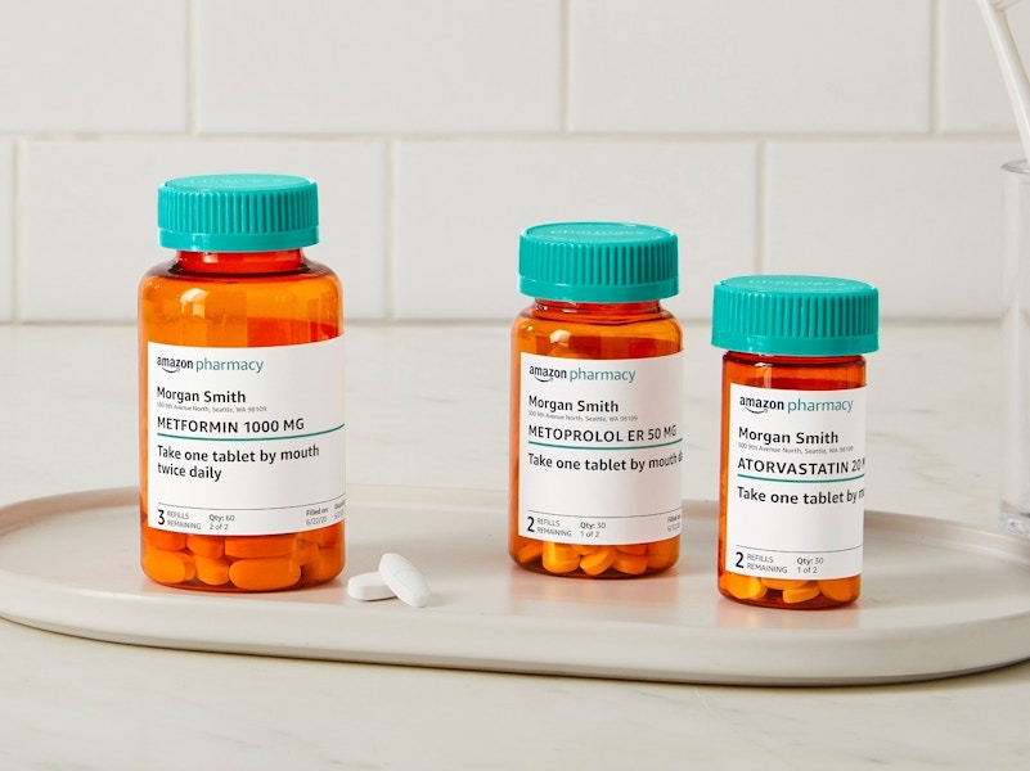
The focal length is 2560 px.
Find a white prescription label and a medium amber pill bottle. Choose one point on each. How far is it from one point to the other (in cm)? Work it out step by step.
White prescription label: pixel (244, 438), depth ≈ 64.5 cm
Medium amber pill bottle: pixel (239, 391), depth ≈ 64.4 cm
Offset across the image ≈ 1.2 cm
Depth offset = 64.5 - 64.4 = 0.1 cm
Total distance = √(offset across the image² + depth offset²) = √(1.2² + 0.1²) = 1.2 cm
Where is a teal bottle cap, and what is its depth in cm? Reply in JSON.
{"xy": [796, 316], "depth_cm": 63.1}
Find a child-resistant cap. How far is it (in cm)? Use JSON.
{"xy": [238, 212], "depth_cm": 64.4}
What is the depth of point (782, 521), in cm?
63.6
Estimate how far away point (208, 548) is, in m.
0.66
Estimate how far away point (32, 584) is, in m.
0.66
